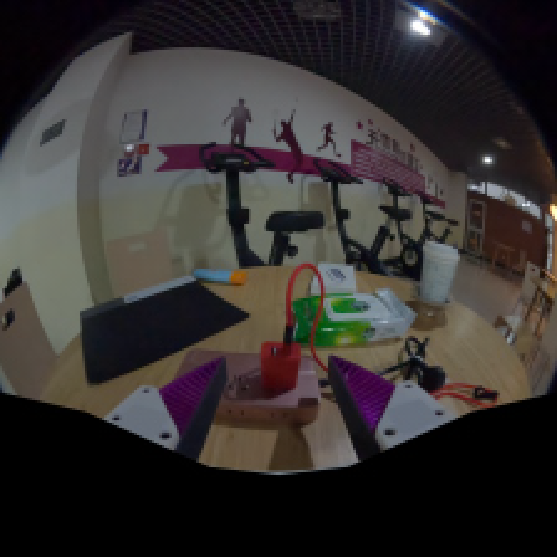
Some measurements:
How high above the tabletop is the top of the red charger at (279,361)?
about 8.0 cm
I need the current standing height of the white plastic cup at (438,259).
about 15.0 cm
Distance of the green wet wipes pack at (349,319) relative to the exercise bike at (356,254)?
about 175.0 cm
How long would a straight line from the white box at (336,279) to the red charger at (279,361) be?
about 35.8 cm
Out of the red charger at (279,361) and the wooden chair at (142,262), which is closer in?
the red charger
